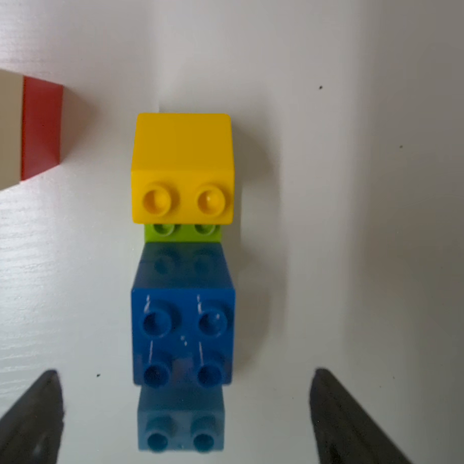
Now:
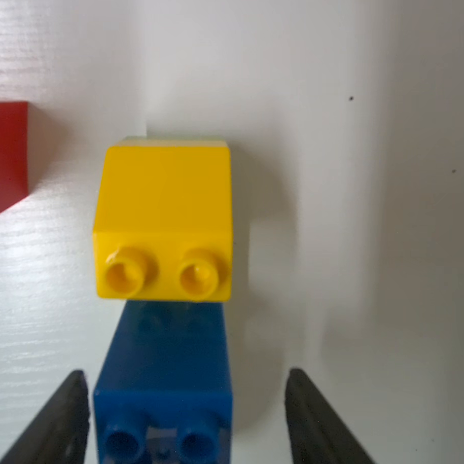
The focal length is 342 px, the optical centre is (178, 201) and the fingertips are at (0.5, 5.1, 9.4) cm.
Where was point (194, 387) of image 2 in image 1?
[206, 286]
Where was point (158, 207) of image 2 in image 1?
[176, 155]
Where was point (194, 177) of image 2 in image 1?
[202, 136]
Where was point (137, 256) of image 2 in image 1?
[164, 187]
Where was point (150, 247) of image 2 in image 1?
[174, 181]
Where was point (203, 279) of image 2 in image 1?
[212, 205]
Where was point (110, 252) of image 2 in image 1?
[144, 185]
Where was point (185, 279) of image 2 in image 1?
[201, 204]
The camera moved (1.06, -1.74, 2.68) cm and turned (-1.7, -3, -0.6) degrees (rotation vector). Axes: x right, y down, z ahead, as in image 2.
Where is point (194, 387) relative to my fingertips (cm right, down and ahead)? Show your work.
In image 1: (206, 286)
Lens distortion: small
Corrected for the turn = (206, 286) rotated by (1.7, 3, 0.6) degrees = (223, 276)
Shift in y = 276 − 387 = -111 px
Pixels from centre = 276 − 201 = 75 px
Depth = (focal length × move down − pixels from centre × move ahead) / shift = (342 × (-1.74) − 75 × 2.68) / (-111) = (-595.08 − 201) / (-111) = -796.08 / (-111) = 7.2 cm
Right of the camera ≈ 0.3 cm
Down from the camera ≈ 3.6 cm
From the fingertips = (right, down, depth) − fingertips = (0.3, 3.6, 7.2) − (0.5, 5.1, 9.4) = (-0.2, -1.5, -2.2) cm
Between the fingers? no
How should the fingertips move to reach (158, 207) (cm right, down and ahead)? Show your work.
In image 1: (176, 155)
Lens distortion: small
Corrected for the turn = (176, 155) rotated by (1.7, 3, 0.6) degrees = (194, 145)
Shift in y = 145 − 207 = -62 px
Pixels from centre = 145 − 201 = -56 px
Depth = (focal length × move down − pixels from centre × move ahead) / shift = (342 × (-1.74) − (-56) × 2.68) / (-62) = (-595.08 − (-150.08)) / (-62) = -445 / (-62) = 7.2 cm
Right of the camera = (x − centre x) × depth / focal length = (158 − 178) × 7.2 / 342 = -0.4 cm
Down from the camera = (y − centre y) × depth / focal length = (207 − 201) × 7.2 / 342 = 0.1 cm
From the fingertips = (right, down, depth) − fingertips = (-0.4, 0.1, 7.2) − (0.5, 5.1, 9.4) = (-0.9, -5.0, -2.2) cm
Between the fingers? no
